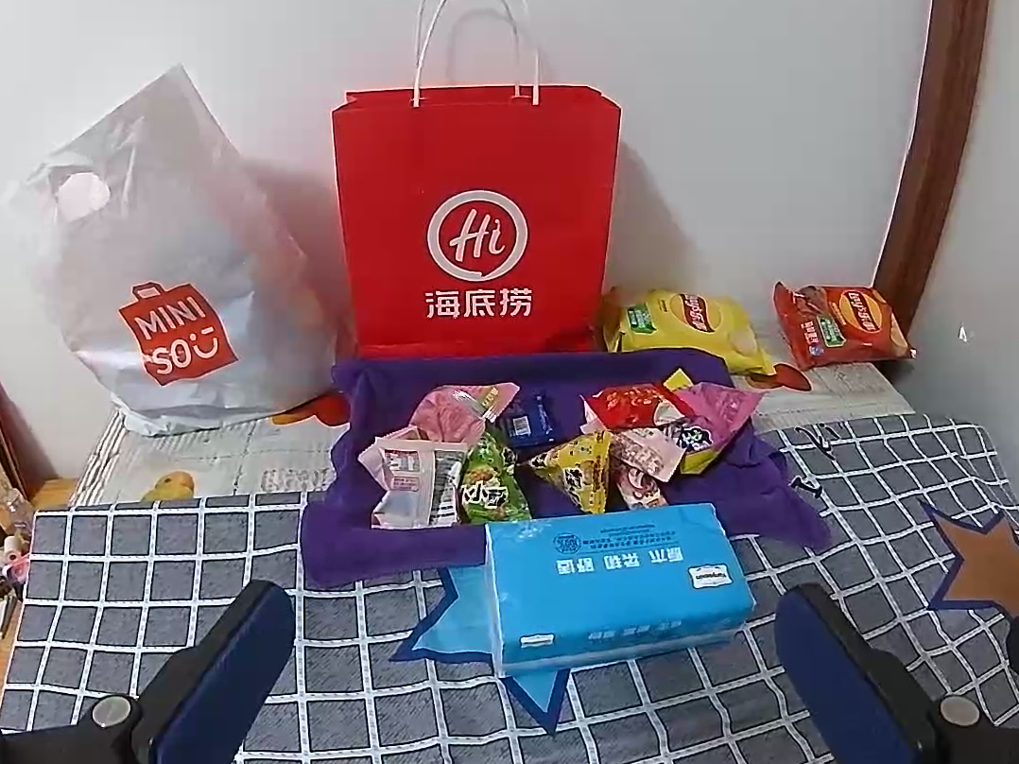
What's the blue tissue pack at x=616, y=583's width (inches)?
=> That'd be about 3.7 inches.
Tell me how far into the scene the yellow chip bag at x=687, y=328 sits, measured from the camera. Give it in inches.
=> I'd estimate 23.6 inches.
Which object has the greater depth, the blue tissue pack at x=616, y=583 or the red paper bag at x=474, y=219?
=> The red paper bag, by depth.
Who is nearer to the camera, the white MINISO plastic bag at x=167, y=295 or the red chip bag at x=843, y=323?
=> I'd say the white MINISO plastic bag.
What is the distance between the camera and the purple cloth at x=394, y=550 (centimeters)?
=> Approximately 37.7 centimeters.
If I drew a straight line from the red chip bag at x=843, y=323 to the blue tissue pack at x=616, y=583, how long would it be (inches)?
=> About 20.1 inches apart.
